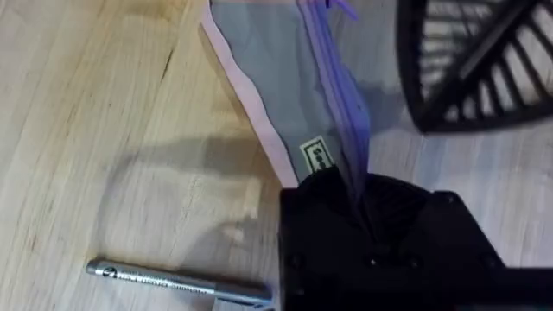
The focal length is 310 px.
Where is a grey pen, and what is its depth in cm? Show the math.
Position in the image: (252, 296)
Opposite edges: (86, 267), (270, 298)
Apparent size = √((270 - 86)² + (298 - 267)²) = 187 px
Physical size ≈ 14.2 cm
Depth = focal length · physical size / apparent size = 310 · 14.2 / 187 = 23.5 cm
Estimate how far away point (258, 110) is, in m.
0.24
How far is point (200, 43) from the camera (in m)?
0.27
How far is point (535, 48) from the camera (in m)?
0.30
